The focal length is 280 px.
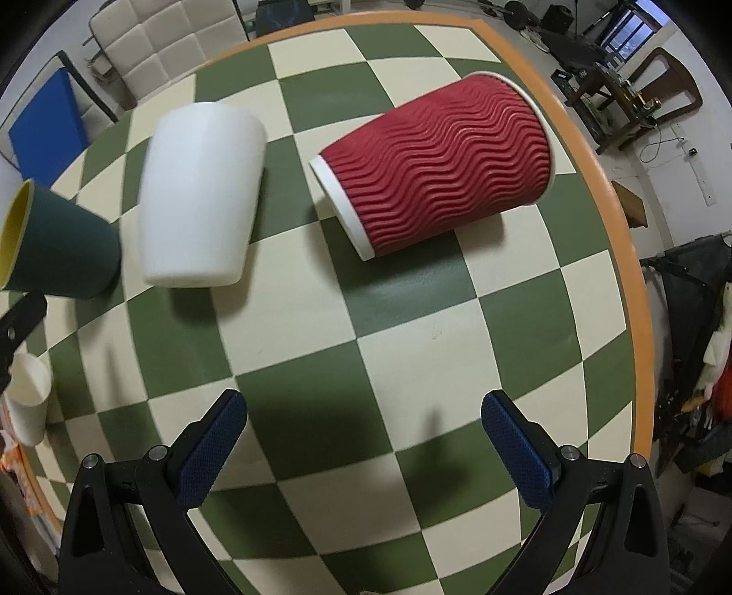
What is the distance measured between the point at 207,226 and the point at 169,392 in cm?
12.2

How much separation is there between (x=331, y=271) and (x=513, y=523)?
0.244 meters

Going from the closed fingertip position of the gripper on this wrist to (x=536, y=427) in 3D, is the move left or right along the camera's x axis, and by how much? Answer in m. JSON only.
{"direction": "right", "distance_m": 0.059}

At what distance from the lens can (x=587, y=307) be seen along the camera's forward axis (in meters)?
0.168

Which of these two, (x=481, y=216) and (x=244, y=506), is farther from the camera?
(x=244, y=506)

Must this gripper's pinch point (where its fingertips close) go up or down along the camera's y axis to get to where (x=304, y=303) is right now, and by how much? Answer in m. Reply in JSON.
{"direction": "up", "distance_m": 0.041}

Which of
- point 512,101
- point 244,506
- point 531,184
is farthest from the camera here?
point 244,506

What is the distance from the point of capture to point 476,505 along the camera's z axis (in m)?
0.157

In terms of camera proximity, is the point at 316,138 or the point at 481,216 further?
the point at 316,138

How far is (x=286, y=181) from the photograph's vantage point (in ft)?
0.539

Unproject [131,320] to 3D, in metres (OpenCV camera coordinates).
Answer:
(-0.168, 0.007, 0.154)

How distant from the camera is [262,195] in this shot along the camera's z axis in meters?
0.163

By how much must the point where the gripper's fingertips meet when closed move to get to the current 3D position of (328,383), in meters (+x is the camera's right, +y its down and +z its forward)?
(-0.021, 0.006, 0.029)

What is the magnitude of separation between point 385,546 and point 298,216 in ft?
0.780

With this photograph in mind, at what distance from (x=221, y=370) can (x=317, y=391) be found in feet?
0.203

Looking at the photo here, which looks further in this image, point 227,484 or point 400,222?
point 227,484

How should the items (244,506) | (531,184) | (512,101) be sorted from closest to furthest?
(512,101) < (531,184) < (244,506)

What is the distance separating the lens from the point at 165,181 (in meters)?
0.095

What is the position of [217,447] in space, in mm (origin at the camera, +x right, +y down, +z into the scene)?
(-51, 48, 81)

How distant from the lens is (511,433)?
0.267 ft

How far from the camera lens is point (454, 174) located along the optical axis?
0.330ft

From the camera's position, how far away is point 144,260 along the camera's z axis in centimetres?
10.1

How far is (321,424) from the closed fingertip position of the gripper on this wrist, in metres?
0.049

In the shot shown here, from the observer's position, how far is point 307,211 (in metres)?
0.164

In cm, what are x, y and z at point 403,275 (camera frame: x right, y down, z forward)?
(2.4, -2.0, 16.4)

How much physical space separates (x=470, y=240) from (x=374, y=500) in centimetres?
18.1

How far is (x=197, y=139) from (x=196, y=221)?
0.041 metres
